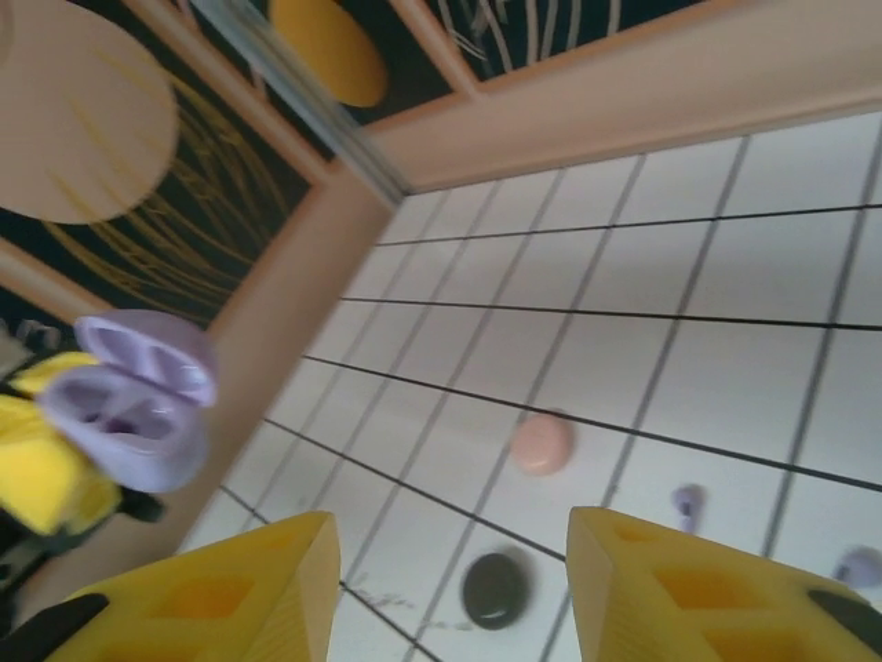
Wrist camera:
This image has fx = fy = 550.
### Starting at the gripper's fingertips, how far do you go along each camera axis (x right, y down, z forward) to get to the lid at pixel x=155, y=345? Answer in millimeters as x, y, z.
(-84, -32, 62)

